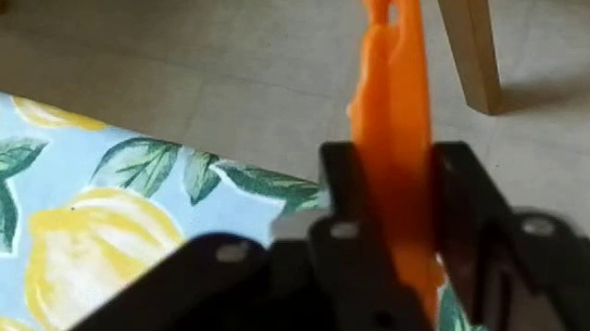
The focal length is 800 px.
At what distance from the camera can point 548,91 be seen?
112.4 centimetres

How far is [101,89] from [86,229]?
3.320 feet

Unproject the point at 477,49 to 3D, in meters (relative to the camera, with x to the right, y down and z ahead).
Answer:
(0.223, -0.144, 0.980)

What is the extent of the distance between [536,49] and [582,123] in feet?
0.424

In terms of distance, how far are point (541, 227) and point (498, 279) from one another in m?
0.011

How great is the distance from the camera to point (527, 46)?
1.158m

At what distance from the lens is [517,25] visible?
3.847ft

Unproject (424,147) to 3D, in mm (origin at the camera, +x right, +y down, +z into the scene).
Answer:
(26, -4, 163)

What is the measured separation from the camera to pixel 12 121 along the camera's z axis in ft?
1.257

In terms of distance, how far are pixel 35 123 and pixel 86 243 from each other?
7.2 centimetres

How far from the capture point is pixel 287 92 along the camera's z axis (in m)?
1.228

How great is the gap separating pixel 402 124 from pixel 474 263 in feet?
0.106

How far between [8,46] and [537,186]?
3.081 feet

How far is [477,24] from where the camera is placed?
935 mm

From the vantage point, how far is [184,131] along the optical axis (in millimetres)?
1251

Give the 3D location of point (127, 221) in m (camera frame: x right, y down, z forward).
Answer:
(-0.073, 0.024, 0.347)

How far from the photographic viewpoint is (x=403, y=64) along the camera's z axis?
16.1cm

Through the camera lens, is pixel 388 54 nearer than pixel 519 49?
Yes

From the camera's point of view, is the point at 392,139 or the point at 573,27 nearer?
the point at 392,139

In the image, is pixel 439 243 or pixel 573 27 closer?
pixel 439 243

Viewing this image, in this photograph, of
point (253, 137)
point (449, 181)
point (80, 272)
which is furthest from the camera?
point (253, 137)

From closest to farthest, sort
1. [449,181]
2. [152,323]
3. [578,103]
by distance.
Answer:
[152,323] → [449,181] → [578,103]

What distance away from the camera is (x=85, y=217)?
0.354 meters
